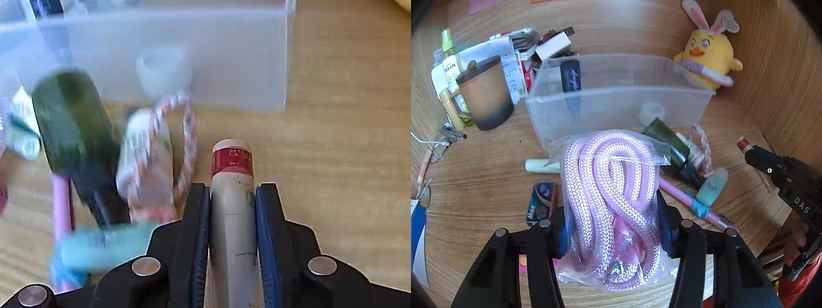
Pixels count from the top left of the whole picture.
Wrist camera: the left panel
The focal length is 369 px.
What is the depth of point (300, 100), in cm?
24.3
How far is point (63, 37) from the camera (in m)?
0.227
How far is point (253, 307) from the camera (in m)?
0.092
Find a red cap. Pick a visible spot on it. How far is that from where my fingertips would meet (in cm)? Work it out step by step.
Where the fingertips would meet: pixel (231, 207), depth ~ 12.9 cm
Red cap: pixel (232, 159), depth ~ 12.7 cm
Ahead = object depth - fingertip depth = 12.7 - 12.9 = -0.2 cm
Right of the fingertips ~ 0.0 cm
Down from the fingertips ~ -1.8 cm
Total distance = sqrt(ahead**2 + right**2 + down**2) = sqrt((-0.2)**2 + 0.0**2 + (-1.8)**2) = 1.8 cm
